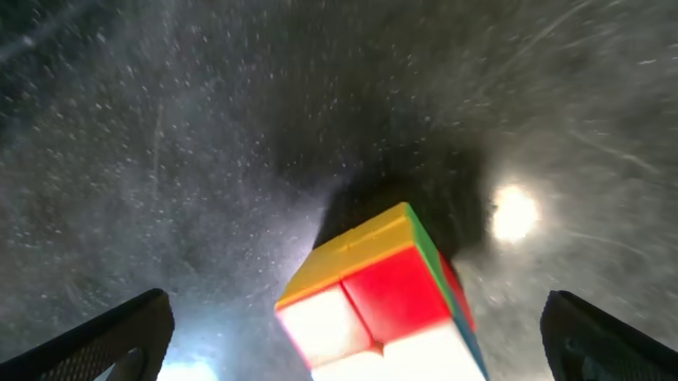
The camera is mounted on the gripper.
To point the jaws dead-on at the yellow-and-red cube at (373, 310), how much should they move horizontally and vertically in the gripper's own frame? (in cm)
1.1 cm to the right, then 0.9 cm down
